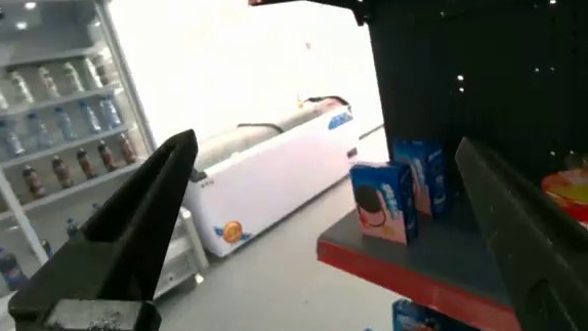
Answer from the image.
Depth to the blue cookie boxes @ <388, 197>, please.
Close to 0.549 m.
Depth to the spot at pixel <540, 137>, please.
Close to 0.562 m.
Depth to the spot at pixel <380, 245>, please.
Close to 0.584 m.
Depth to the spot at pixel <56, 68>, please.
Close to 1.738 m.
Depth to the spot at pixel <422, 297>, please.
Close to 0.494 m.
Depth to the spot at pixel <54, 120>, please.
Close to 1.745 m.
